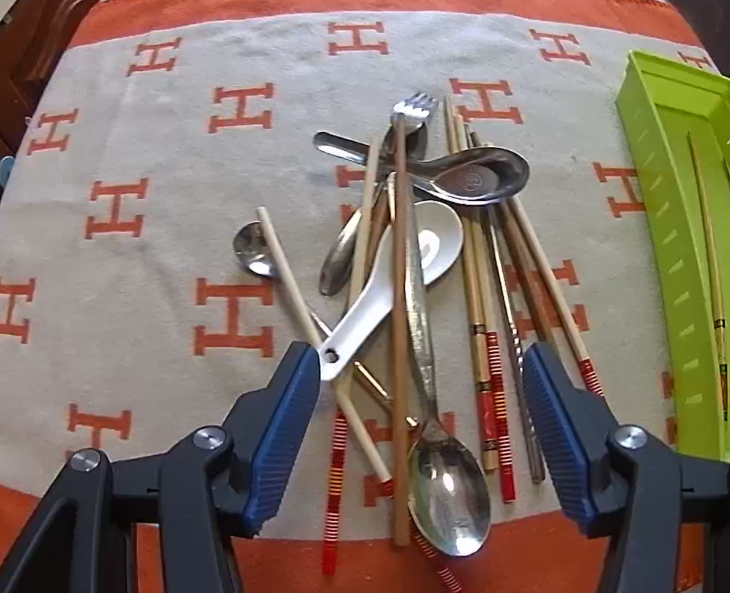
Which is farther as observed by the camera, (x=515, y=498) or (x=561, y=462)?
(x=515, y=498)

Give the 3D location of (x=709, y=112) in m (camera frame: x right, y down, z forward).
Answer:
(0.302, -0.153, 0.283)

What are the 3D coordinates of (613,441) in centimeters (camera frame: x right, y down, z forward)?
(4.4, 2.9, 7.1)

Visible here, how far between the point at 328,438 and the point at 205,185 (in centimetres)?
16.9

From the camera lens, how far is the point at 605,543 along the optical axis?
0.193m

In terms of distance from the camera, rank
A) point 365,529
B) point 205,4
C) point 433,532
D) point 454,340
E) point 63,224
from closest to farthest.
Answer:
point 433,532
point 365,529
point 454,340
point 63,224
point 205,4

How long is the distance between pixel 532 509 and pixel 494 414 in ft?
0.188

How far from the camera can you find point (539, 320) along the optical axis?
0.234 metres

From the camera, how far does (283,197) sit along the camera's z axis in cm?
26.4

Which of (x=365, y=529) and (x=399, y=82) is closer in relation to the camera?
(x=365, y=529)

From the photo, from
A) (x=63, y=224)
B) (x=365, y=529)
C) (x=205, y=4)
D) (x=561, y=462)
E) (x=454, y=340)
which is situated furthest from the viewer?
(x=205, y=4)

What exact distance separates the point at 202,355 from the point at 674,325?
27.3 cm

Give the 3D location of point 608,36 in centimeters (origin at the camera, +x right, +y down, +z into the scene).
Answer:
(22.6, -23.9, 32.2)

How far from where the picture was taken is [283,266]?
0.233 metres

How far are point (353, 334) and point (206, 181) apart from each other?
14.3 centimetres

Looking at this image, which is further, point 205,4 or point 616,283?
point 205,4

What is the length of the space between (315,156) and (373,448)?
0.177 metres

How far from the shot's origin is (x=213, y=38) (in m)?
0.314

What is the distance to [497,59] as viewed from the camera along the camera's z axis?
30.5cm

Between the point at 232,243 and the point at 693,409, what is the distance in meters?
0.276

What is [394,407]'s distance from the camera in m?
0.214

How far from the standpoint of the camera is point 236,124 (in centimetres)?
28.4

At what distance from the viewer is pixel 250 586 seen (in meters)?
0.192
